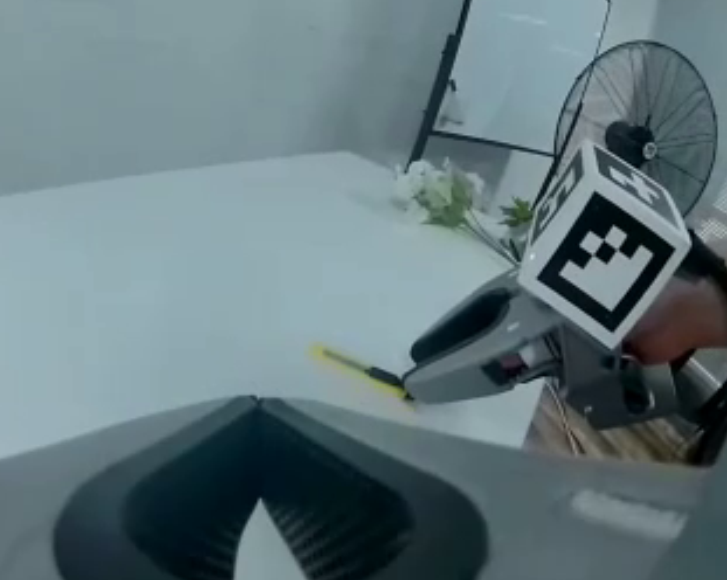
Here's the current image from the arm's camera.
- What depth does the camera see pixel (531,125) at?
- It's roughly 150.7 cm from the lens.
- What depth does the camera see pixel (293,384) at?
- It's roughly 28.2 cm from the lens.
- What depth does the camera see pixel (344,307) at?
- It's roughly 38.0 cm from the lens.
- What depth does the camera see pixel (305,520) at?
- It's roughly 9.3 cm from the lens.
